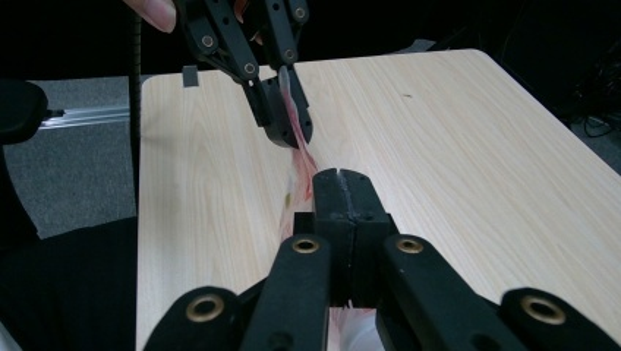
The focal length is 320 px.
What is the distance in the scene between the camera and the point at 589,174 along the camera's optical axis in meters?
0.421

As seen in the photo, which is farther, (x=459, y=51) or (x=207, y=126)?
(x=459, y=51)

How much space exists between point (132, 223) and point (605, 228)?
576 mm

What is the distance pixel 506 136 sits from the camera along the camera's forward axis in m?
0.451

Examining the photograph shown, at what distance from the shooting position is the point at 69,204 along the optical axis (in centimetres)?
99.2

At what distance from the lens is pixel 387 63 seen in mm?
537

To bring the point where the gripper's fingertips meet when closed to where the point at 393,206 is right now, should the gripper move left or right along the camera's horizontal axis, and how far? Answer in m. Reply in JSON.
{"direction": "right", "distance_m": 0.085}

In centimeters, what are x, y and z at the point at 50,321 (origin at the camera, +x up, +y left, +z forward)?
(-14.5, 25.7, 31.3)

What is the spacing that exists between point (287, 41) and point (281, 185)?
213 millimetres

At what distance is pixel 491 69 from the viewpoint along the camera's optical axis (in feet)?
1.829

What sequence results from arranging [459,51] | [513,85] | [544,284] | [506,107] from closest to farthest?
[544,284] → [506,107] → [513,85] → [459,51]

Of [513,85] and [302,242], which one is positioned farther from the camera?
[513,85]

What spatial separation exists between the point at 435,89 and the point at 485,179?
0.580 feet

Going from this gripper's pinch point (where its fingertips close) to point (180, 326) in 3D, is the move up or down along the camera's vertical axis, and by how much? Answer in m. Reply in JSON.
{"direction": "down", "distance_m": 0.018}

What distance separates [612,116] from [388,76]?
1.637 m

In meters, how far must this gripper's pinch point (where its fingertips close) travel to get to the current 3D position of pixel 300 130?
0.061

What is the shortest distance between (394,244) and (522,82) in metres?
1.622

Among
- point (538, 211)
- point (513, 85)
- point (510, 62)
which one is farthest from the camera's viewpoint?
point (510, 62)

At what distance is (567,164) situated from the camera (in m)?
0.429

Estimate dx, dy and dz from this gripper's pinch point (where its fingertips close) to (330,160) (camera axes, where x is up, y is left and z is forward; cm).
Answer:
(2.5, -1.6, 28.1)

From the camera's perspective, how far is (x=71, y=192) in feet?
3.336

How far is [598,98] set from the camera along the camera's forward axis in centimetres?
141.1

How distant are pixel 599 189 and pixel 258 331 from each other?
1.708 ft

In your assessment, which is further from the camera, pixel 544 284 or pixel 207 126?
pixel 207 126

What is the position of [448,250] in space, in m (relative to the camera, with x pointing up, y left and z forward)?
(-0.079, -0.145, 0.331)

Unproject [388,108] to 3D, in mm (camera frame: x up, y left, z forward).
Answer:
(97, -115, 464)

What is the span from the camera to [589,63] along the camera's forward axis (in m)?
1.206
